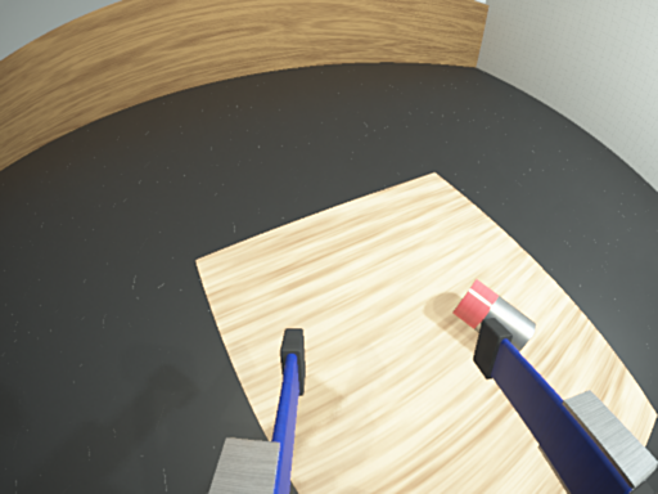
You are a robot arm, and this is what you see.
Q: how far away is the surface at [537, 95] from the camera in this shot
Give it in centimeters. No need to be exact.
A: approximately 71 cm
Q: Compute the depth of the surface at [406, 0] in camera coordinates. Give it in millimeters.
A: approximately 621 mm
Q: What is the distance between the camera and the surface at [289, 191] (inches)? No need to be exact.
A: approximately 12 in
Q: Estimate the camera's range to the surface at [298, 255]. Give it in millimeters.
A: approximately 254 mm
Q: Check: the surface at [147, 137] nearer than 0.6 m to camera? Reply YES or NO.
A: YES
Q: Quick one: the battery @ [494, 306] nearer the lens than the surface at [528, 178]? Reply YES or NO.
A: YES
